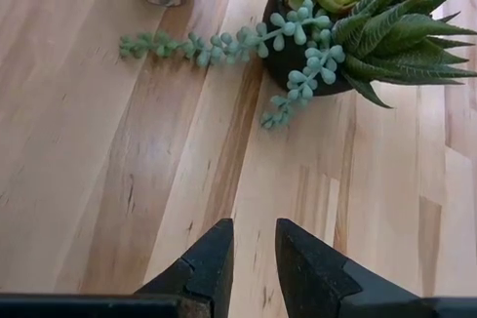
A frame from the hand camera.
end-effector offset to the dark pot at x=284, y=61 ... Right by 28 millimeters, then up by 57 millimeters, then forward by 140 millimeters.
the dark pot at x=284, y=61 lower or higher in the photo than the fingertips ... Higher.
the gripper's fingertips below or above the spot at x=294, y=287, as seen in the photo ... Above.
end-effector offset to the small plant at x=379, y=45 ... Right by 80 millimeters, then up by 66 millimeters, then forward by 108 millimeters.
